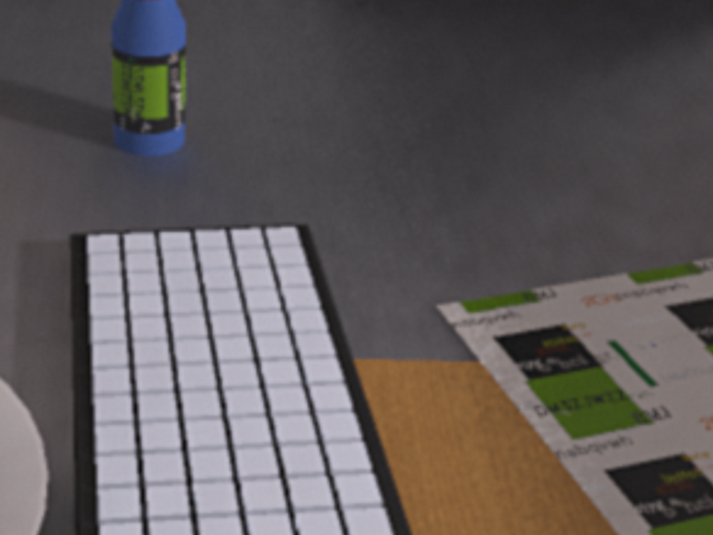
closer one? the bottle @ (x=147, y=62) / the spot at pixel (x=325, y=509)
A: the spot at pixel (x=325, y=509)
B: the bottle @ (x=147, y=62)
A

The spot at pixel (x=98, y=458) from the bottle @ (x=147, y=62), distance?
A: 125.8 cm
B: 29.7 cm
C: 14.5 cm
D: 61.2 cm
B

What's the depth of the spot at pixel (x=670, y=526) in this frame?
A: 32.0 cm
B: 19.6 cm
C: 52.2 cm
C

